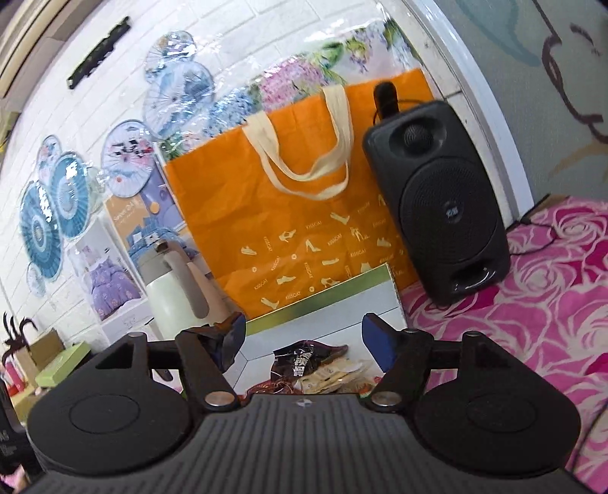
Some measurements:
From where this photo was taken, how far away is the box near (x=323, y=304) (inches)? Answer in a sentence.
The distance from the camera to the box near (x=323, y=304) is 15.2 inches.

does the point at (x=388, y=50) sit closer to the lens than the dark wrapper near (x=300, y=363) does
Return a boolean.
false

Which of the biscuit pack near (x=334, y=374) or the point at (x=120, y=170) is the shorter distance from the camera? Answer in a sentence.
Of the biscuit pack near (x=334, y=374) and the point at (x=120, y=170), the one in front from the camera's view is the biscuit pack near (x=334, y=374).

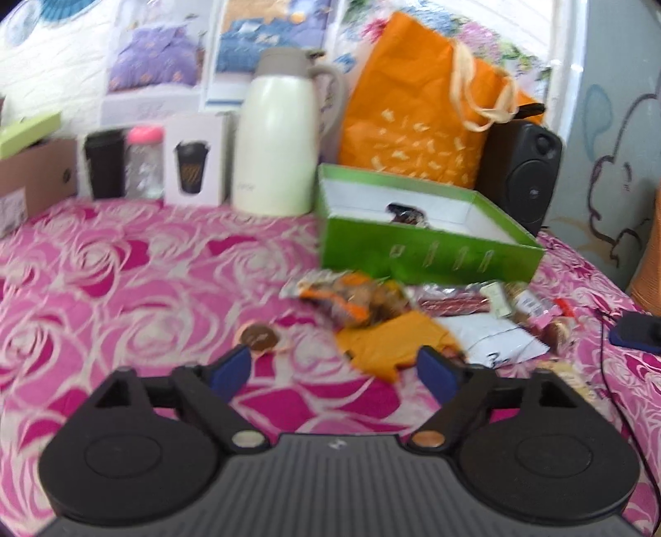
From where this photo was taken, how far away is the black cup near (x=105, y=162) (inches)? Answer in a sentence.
The distance from the camera to the black cup near (x=105, y=162) is 15.1 inches.

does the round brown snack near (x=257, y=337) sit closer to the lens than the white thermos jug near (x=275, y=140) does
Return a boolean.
true

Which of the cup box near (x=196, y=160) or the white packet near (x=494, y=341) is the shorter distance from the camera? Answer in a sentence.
Of the cup box near (x=196, y=160) and the white packet near (x=494, y=341), the one in front from the camera's view is the white packet.

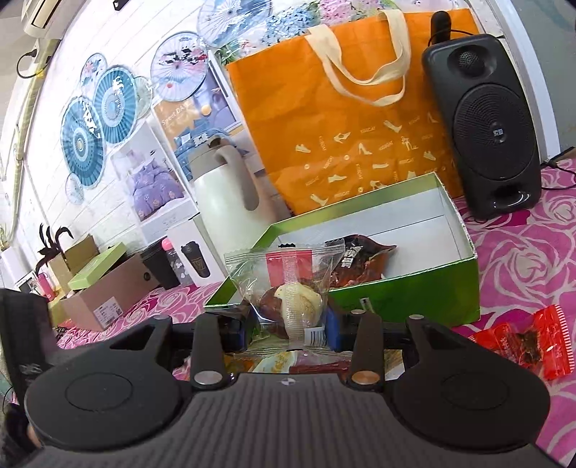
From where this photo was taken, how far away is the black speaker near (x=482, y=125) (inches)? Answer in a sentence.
The distance from the camera to the black speaker near (x=482, y=125) is 9.1 inches.

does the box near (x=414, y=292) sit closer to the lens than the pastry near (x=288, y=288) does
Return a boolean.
false

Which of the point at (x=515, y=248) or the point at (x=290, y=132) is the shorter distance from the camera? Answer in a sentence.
Of the point at (x=515, y=248) and the point at (x=290, y=132), the one in front from the camera's view is the point at (x=515, y=248).

